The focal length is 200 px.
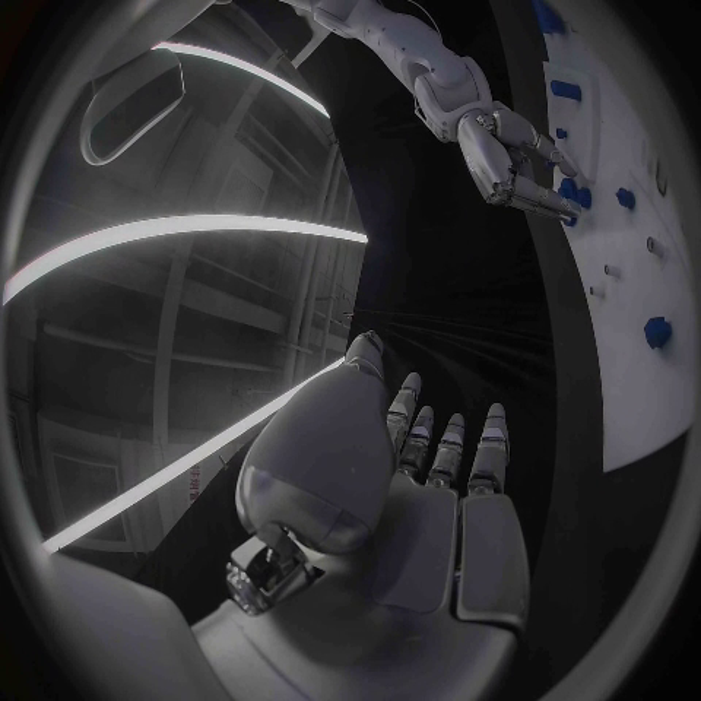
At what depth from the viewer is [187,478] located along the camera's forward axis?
1677 mm

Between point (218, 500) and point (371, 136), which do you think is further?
point (371, 136)

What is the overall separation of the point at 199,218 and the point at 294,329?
4.682 ft

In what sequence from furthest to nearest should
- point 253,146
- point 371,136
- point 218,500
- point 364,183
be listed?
point 253,146
point 364,183
point 371,136
point 218,500

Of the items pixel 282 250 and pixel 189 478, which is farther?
pixel 282 250

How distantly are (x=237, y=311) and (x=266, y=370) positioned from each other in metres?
0.706

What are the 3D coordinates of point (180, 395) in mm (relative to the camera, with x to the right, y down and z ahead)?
(-2027, 394, 1775)

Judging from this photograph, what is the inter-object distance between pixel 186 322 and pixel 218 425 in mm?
1127

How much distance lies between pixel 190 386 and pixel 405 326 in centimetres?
240.9

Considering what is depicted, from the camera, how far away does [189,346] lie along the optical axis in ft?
5.707

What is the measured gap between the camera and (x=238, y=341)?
2182 millimetres

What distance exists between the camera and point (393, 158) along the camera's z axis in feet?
3.372

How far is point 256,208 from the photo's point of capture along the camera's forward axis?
80.86 inches

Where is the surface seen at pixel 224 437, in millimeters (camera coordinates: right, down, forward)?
(-1018, 533, 1313)

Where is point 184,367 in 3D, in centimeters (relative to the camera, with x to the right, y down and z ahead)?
(-196.9, 13.2, 181.5)

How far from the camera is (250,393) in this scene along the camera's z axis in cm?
236.6

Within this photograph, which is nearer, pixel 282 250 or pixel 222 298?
pixel 222 298

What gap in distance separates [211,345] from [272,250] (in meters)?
1.237

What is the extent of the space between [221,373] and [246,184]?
6.280 ft

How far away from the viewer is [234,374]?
2.254 m

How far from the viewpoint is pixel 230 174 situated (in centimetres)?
170.7

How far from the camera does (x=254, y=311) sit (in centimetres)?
210.2

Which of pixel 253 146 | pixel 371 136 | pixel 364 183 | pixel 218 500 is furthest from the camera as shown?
pixel 253 146
